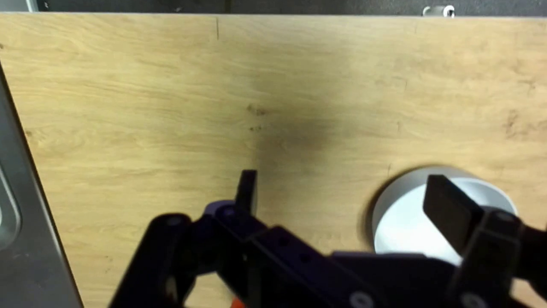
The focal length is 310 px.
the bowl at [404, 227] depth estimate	47.8 cm
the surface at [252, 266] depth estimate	9.6 cm
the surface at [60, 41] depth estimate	40.2 cm
